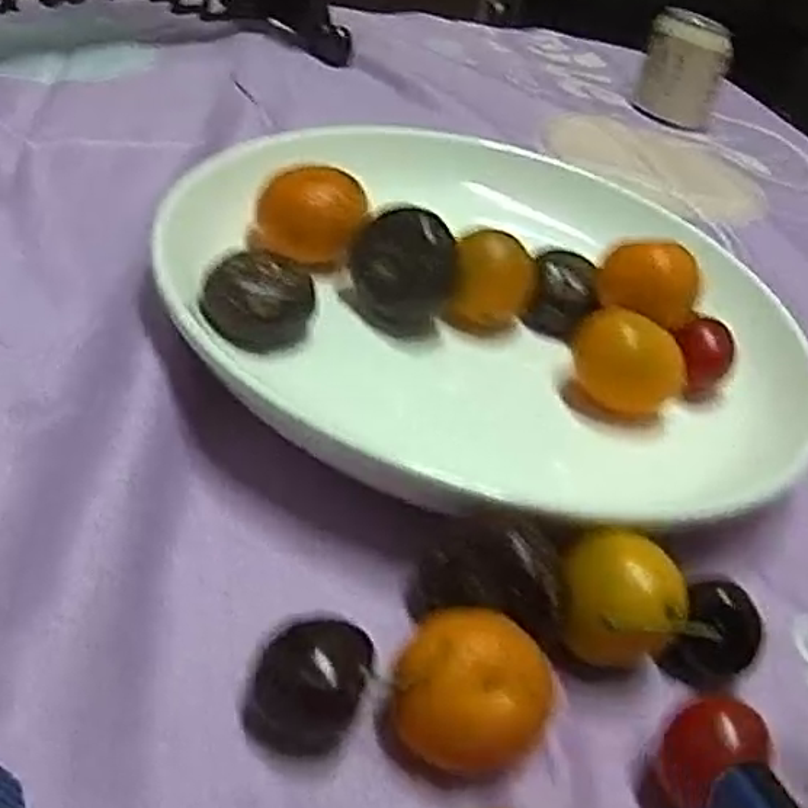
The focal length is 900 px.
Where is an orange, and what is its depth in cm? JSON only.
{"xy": [471, 707], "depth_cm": 19.1}
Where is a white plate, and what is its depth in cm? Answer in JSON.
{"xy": [454, 417], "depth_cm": 29.5}
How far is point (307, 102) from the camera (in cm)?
51.2
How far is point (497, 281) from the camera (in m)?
0.319
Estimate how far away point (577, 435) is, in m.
0.299
